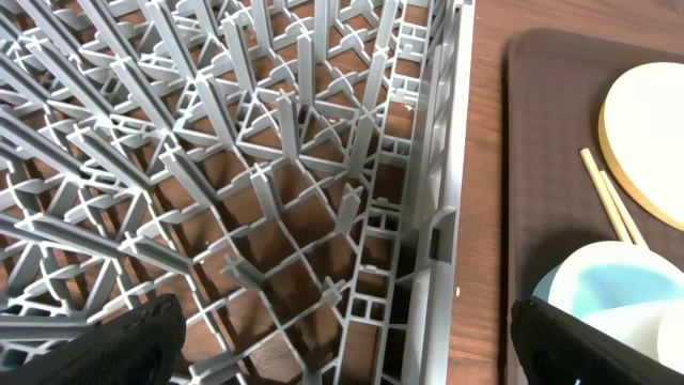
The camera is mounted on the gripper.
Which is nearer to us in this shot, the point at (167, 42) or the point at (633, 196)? the point at (167, 42)
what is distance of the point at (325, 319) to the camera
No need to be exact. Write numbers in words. two hundred fifty-four millimetres
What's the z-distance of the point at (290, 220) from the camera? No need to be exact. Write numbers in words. two hundred seventy-five millimetres
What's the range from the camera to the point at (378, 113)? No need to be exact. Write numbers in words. three hundred ten millimetres
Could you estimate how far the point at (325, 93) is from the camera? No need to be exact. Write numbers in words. three hundred nine millimetres
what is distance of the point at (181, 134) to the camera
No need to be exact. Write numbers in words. two hundred eighty-two millimetres
